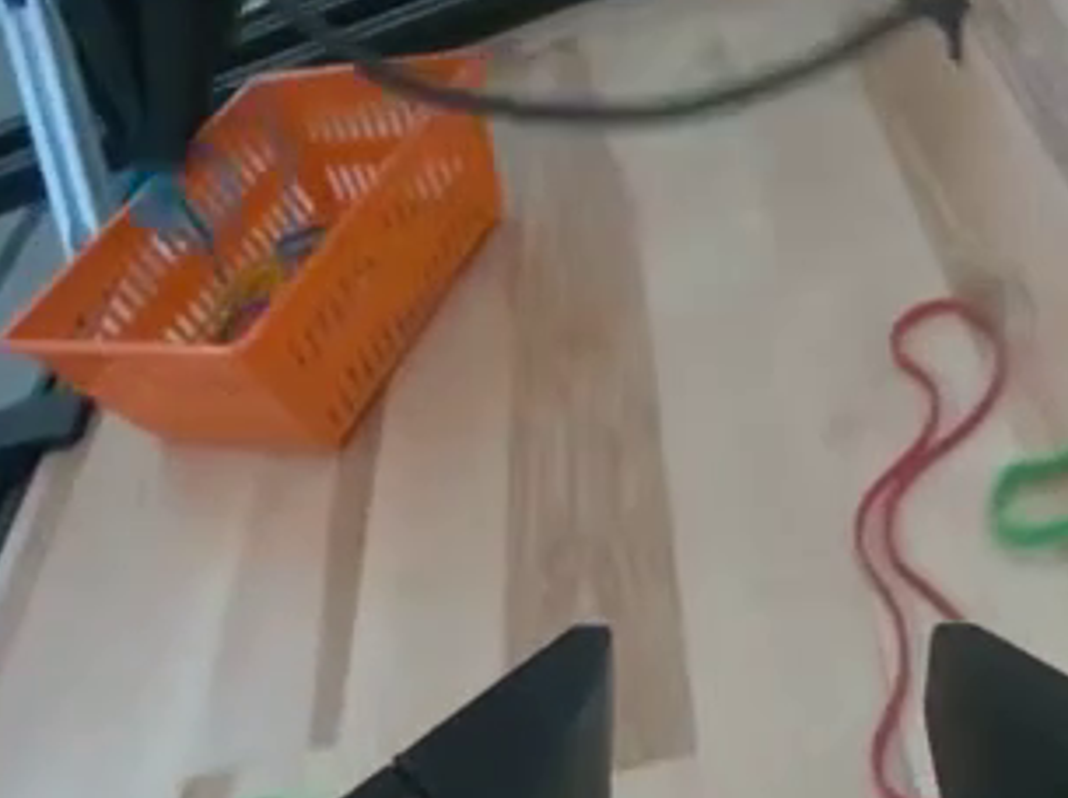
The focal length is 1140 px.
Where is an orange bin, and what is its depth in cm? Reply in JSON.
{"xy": [306, 320], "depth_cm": 33.1}
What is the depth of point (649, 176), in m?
0.409
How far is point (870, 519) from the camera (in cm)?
27.4
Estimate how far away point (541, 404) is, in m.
0.342
